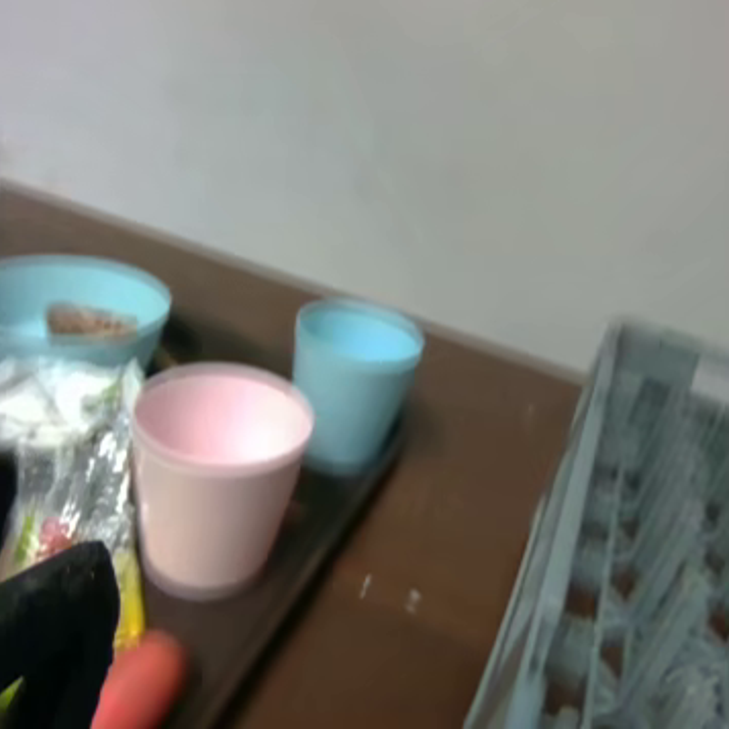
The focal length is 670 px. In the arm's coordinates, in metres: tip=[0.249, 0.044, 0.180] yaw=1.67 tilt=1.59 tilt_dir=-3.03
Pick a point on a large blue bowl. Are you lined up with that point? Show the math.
Large blue bowl: at (3, 297)
Where the gripper would land, going straight down: below the image
Offset right in the image ≈ -0.277 m
Offset up in the image ≈ 0.329 m
Image right, in the arm's axes = (cos(yaw), sin(yaw)) = (cos(1.67), sin(1.67)) = (-0.099, 0.995)
Image up, in the arm's axes = (-sin(yaw), cos(yaw)) = (-0.995, -0.099)
Move = offset right * image right + offset up * image up = -0.277 * (-0.099, 0.995) + 0.329 * (-0.995, -0.099) = (-0.300, -0.308) m
Goal = tip + move = (0.249, 0.044) + (-0.300, -0.308) = (-0.051, -0.264) m
Distance to move = sqrt((-0.300)^2 + (-0.308)^2) = 0.430 m
Lined up (within 0.02 m)? 0.430 >= 0.02, so no
